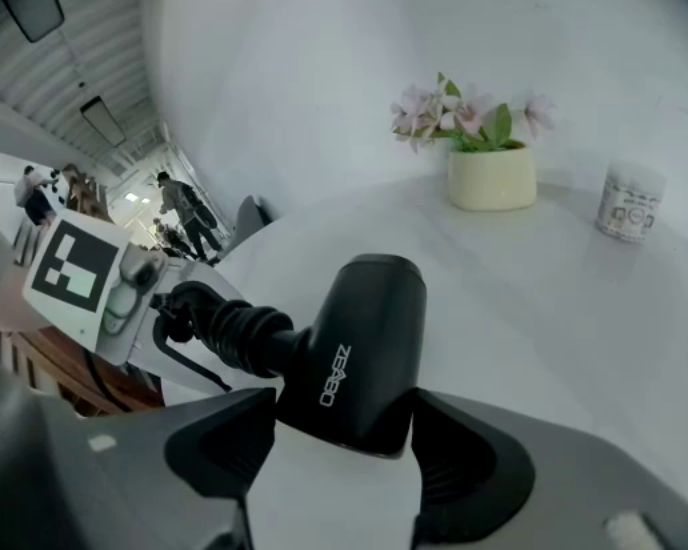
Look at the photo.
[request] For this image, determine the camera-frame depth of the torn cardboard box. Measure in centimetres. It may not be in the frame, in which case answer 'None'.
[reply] None
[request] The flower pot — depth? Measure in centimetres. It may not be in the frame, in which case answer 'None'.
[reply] It's 20.3 centimeters away.
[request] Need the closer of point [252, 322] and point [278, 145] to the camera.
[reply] Point [252, 322] sits closer.
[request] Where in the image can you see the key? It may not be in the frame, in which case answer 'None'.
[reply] None
